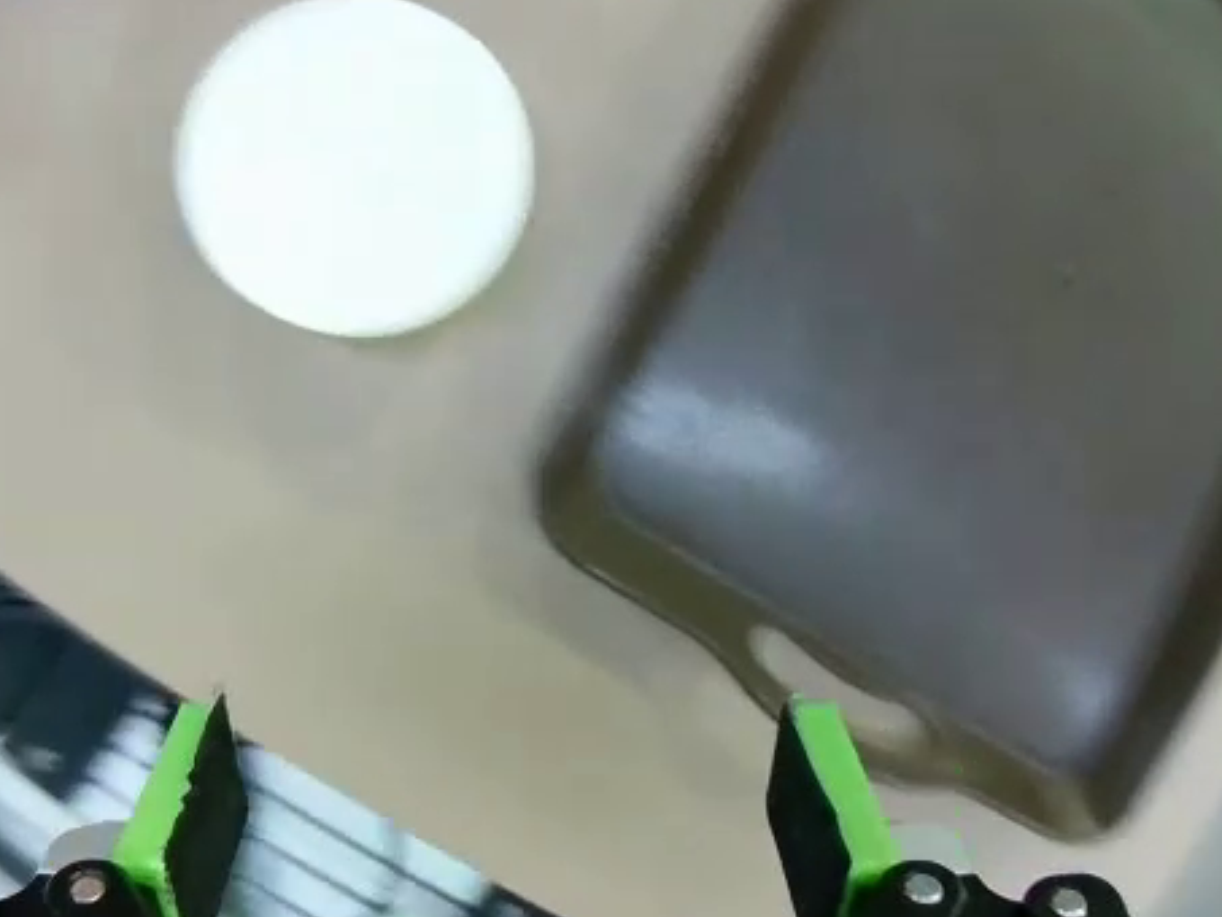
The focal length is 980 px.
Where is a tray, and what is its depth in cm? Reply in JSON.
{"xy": [991, 351], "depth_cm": 34.2}
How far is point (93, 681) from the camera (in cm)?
52.1
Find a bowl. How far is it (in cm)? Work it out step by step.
Position in the image: (352, 163)
Edge pixels: (259, 309), (451, 22)
Size in pixels = sqrt((451 - 259)^2 + (309 - 22)^2) = 345 px
Physical size: about 11.6 cm
Depth = focal length * physical size / size in pixels = 980 * 11.6 / 345 = 33.0 cm
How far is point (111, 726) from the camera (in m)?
0.522
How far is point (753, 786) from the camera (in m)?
0.361
